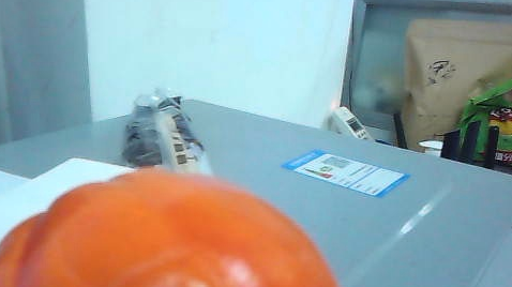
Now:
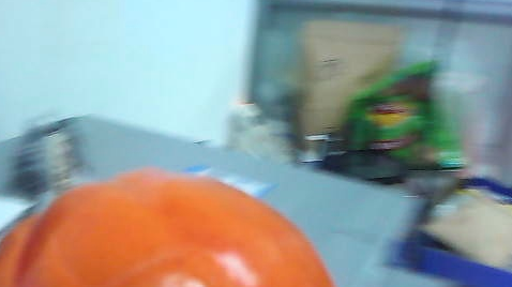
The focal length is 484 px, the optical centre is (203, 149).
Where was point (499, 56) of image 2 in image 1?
out of view
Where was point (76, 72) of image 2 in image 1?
[175, 61]
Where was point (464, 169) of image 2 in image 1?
out of view
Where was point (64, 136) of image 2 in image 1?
[176, 112]
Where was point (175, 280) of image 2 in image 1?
moved
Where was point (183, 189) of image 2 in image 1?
moved
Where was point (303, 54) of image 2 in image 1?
[408, 55]
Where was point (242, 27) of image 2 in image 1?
[342, 25]
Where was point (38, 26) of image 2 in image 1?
[141, 11]
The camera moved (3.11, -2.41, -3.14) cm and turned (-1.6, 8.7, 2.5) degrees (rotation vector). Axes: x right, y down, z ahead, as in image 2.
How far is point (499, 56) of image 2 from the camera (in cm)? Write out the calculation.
In image 1: out of view, so can't triangulate
Depth by eye ≈ 89.7 cm
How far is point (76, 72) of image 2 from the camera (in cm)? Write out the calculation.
In image 1: (175, 61)
Lens distortion: small
Corrected for the turn = (175, 61) rotated by (1.6, -8.7, -2.5) degrees = (95, 48)
Shift in y = 48 - 72 = -24 px
Pixels from centre = 48 - 149 = -101 px
Depth = (focal length · move down - pixels from centre · move ahead) / shift = (484 · (-2.41) - (-101) · (-3.14)) / (-24) = (-1166.44 - 317.14) / (-24) = -1483.58 / (-24) = 61.8 cm
